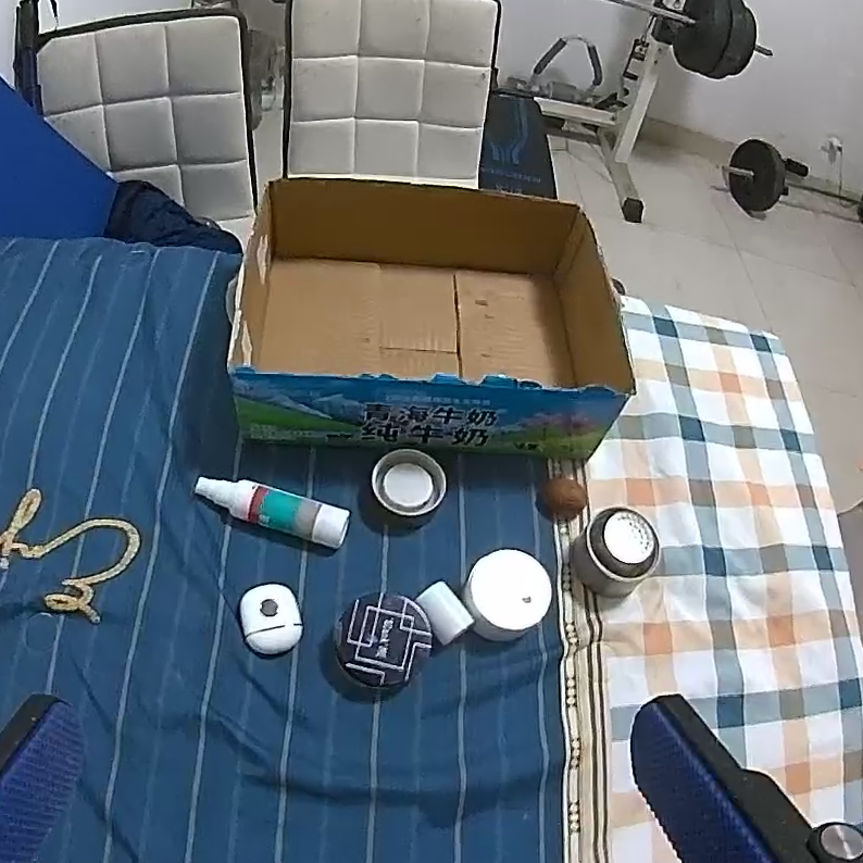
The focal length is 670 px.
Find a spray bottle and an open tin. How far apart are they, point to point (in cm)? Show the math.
Spray bottle: at (274, 511), depth ≈ 53.9 cm
Open tin: at (410, 485), depth ≈ 56.5 cm
Gap in the image plane ≈ 11.4 cm
Depth gap = 56.5 - 53.9 = 2.6 cm
Total distance = √(gap in the image plane² + depth gap²) = √(11.4² + 2.6²) = 11.7 cm
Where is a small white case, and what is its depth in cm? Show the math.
Pixel: (269, 620)
Edge pixels: (263, 585), (279, 655)
Size in pixels = √((279 - 263)² + (655 - 585)²) = 72 px
True size ≈ 5.6 cm
Distance = focal length × true size / size in pixels = 670 × 5.6 / 72 = 52.1 cm
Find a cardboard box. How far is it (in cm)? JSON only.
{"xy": [427, 308], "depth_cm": 67.6}
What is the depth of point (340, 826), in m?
0.447
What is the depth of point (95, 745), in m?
0.461
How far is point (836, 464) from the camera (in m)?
1.512
